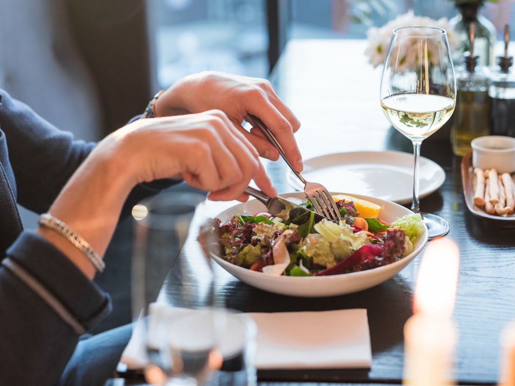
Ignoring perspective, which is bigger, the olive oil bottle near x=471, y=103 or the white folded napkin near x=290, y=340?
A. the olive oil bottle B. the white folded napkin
B.
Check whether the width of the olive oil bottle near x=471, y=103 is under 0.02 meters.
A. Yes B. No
B.
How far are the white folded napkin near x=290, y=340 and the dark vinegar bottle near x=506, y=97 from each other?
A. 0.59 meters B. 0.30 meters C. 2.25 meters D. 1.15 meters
A.
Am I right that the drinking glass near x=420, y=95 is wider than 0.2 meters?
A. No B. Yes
A.
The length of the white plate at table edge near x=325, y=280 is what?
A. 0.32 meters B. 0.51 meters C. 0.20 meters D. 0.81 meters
C.
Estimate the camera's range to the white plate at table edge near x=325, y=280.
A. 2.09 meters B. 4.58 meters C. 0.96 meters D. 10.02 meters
C.
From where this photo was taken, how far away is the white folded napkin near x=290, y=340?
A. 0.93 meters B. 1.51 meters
A.
